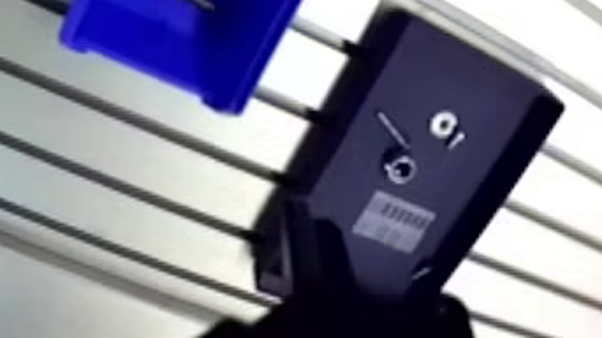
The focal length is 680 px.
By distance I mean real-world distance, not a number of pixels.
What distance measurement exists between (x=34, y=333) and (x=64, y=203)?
0.122 meters

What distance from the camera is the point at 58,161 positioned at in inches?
16.89

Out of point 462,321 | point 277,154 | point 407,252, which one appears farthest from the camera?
point 407,252

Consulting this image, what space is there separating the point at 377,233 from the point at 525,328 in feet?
0.608

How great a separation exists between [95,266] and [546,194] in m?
0.335

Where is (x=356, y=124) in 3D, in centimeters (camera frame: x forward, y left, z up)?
(40.6, -3.3, 2.7)

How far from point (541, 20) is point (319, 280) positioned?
0.344 meters

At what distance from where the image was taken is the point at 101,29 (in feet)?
1.180

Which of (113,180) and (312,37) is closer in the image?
(312,37)

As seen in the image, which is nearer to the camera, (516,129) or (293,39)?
(293,39)

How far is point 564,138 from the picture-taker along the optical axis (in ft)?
1.508

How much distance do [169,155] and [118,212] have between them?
5.7 cm

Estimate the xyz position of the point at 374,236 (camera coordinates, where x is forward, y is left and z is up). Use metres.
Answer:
(0.473, -0.051, -0.048)

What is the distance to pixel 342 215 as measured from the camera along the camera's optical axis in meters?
0.461

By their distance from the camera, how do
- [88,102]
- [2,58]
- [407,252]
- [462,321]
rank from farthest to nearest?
[407,252]
[88,102]
[2,58]
[462,321]

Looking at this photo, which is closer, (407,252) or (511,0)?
(511,0)

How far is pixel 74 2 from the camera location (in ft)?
1.004

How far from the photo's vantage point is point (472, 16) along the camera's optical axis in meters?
0.415

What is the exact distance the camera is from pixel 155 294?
0.483 m

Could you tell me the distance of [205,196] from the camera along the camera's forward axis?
44.8 centimetres

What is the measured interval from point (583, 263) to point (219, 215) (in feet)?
0.985

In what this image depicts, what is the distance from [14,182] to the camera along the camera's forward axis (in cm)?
42.7

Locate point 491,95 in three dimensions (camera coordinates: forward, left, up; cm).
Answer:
(43.2, -12.6, 4.7)
